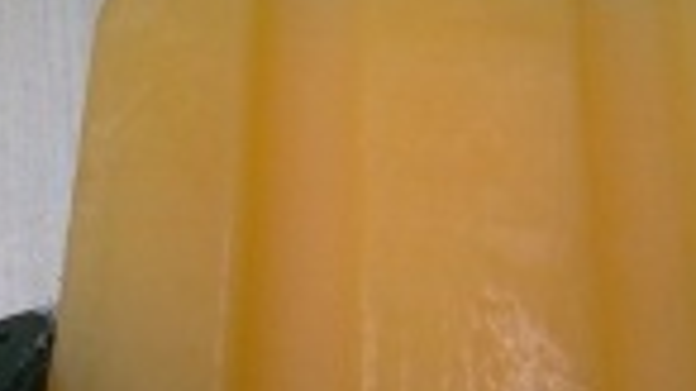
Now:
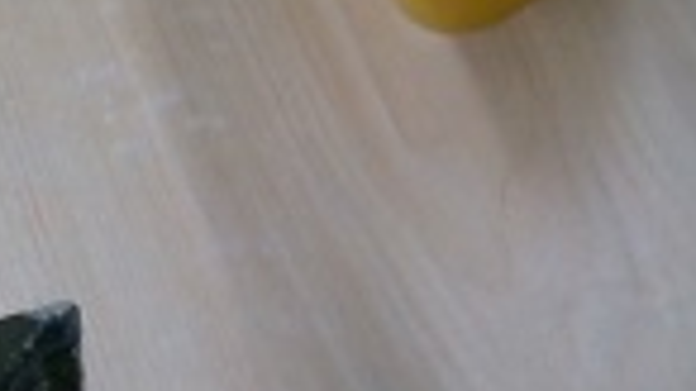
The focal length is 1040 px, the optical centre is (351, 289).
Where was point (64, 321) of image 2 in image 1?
on the gripper
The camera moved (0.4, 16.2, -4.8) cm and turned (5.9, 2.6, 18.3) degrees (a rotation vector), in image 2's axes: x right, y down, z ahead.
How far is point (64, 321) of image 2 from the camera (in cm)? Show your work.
Match in image 1: it moves with the camera, so can't triangulate
Depth ≈ 9.5 cm
